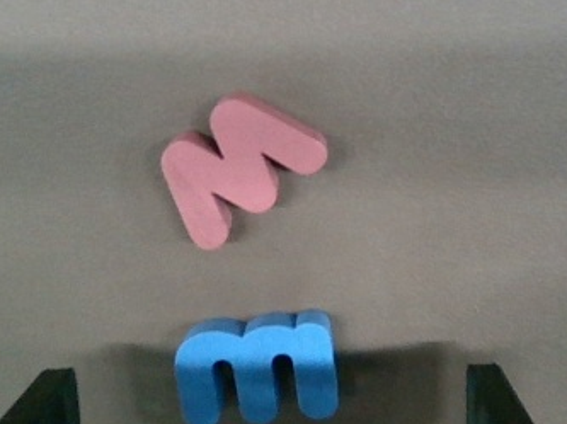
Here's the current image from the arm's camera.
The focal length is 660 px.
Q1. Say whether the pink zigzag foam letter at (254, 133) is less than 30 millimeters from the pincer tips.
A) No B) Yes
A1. A

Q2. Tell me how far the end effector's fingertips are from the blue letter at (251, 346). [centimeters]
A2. 1.8 centimeters

